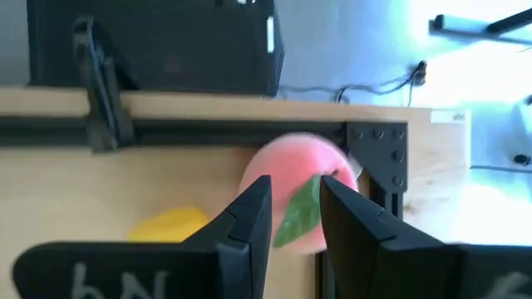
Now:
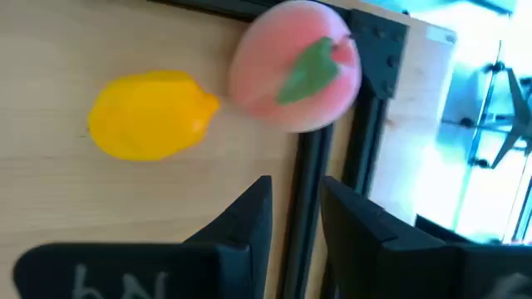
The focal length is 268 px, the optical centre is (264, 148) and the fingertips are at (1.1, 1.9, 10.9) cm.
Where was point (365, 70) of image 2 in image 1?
[370, 172]
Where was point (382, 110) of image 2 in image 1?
[398, 204]
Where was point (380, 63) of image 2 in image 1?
[385, 160]
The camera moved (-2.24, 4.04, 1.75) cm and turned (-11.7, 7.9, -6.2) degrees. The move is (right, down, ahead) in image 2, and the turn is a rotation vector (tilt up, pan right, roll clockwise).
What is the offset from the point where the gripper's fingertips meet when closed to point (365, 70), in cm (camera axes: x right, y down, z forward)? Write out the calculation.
Match in image 1: (370, 172)
Lens distortion: small
Corrected for the turn = (370, 172) rotated by (11.7, -7.9, 6.2) degrees = (329, 126)
Parallax in y = 126 - 70 = 56 px
Pixels from centre = 126 - 148 = -22 px
Depth = (focal length · move down - pixels from centre · move ahead) / parallax = (268 · 4.04 - (-22) · 1.75) / 56 = (1082.72 - (-38.5)) / 56 = 1121.22 / 56 = 20.0 cm
Right of the camera = (x - centre x) · depth / focal length = (365 - 264) · 20.0 / 268 = 7.5 cm
Down from the camera = (y - centre y) · depth / focal length = (70 - 148) · 20.0 / 268 = -5.8 cm
From the fingertips = (right, down, depth) - fingertips = (7.5, -5.8, 20.0) - (1.1, 1.9, 10.9) = (6.4, -7.7, 9.1) cm
Between the fingers? no
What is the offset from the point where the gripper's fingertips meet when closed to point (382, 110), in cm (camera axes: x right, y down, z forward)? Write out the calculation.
Match in image 1: (398, 204)
Lens distortion: small
Corrected for the turn = (398, 204) rotated by (11.7, -7.9, 6.2) degrees = (349, 158)
Parallax in y = 158 - 110 = 48 px
Pixels from centre = 158 - 148 = 10 px
Depth = (focal length · move down - pixels from centre · move ahead) / parallax = (268 · 4.04 - 10 · 1.75) / 48 = (1082.72 - 17.5) / 48 = 1065.22 / 48 = 22.2 cm
Right of the camera = (x - centre x) · depth / focal length = (382 - 264) · 22.2 / 268 = 9.8 cm
Down from the camera = (y - centre y) · depth / focal length = (110 - 148) · 22.2 / 268 = -3.1 cm
From the fingertips = (right, down, depth) - fingertips = (9.8, -3.1, 22.2) - (1.1, 1.9, 10.9) = (8.7, -5.0, 11.3) cm
Between the fingers? no
